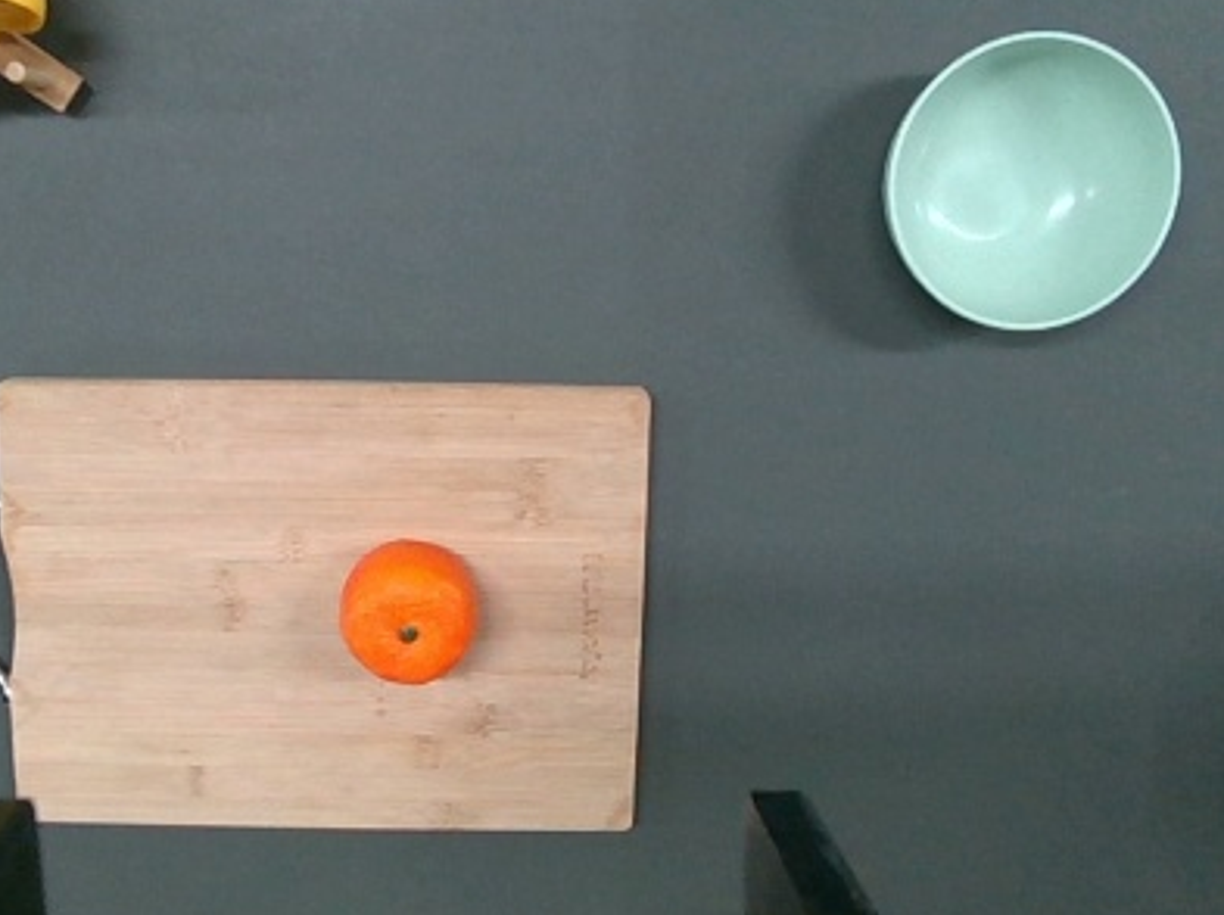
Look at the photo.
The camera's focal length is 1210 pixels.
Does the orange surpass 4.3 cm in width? Yep
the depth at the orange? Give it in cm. 56.8 cm
